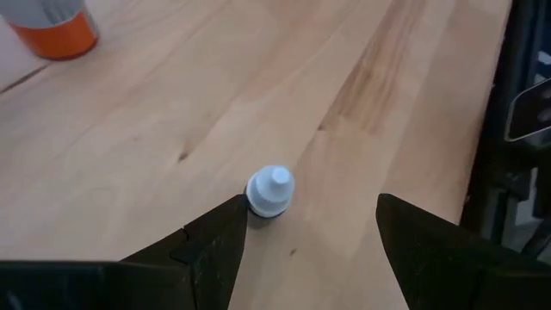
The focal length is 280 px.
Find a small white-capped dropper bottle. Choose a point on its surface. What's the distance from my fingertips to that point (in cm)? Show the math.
Where the fingertips would meet: at (304, 206), depth ≈ 11.0 cm
Small white-capped dropper bottle: at (270, 189), depth ≈ 10.5 cm
Ahead = object depth − fingertip depth = 10.5 − 11.0 = -0.5 cm
Right of the fingertips ≈ -1.3 cm
Down from the fingertips ≈ -0.7 cm
Distance = √(ahead² + right² + down²) = √((-0.5)² + (-1.3)² + (-0.7)²) = 1.6 cm
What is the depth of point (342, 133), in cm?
16.0
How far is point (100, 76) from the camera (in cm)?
14.3
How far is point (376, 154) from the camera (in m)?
0.16
